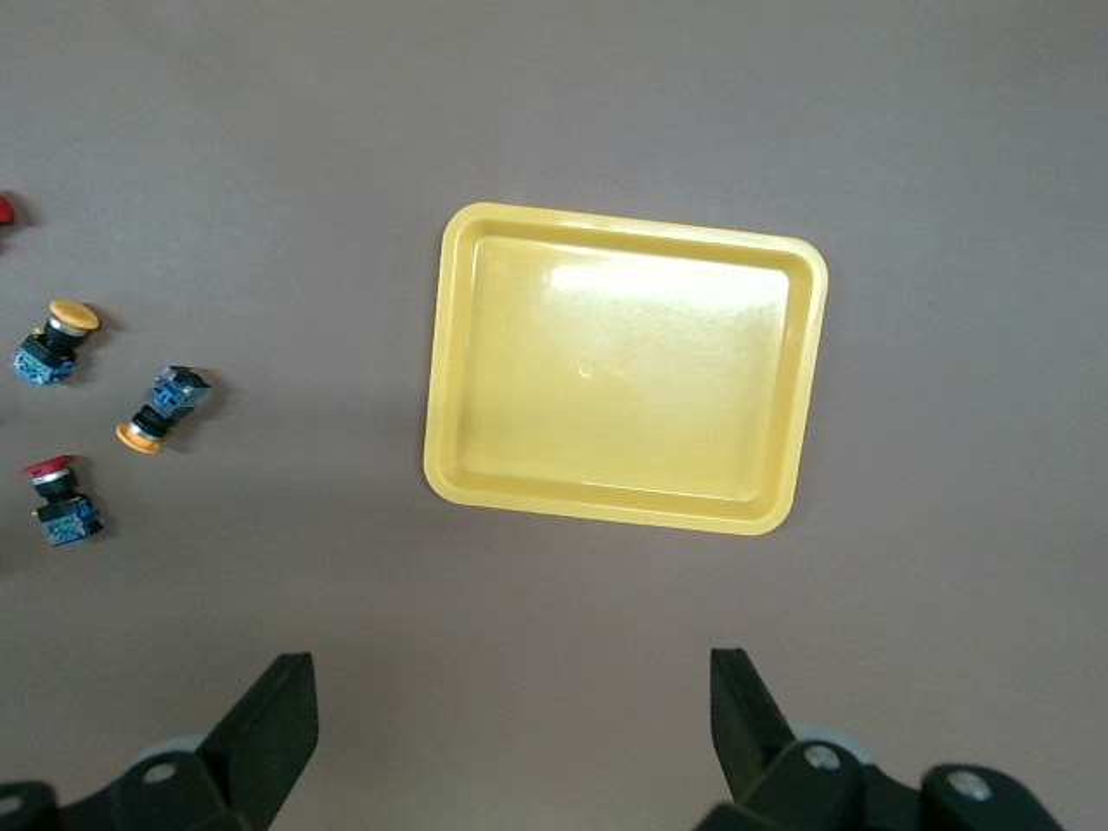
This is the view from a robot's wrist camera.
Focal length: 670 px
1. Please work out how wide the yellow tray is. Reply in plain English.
33.3 cm
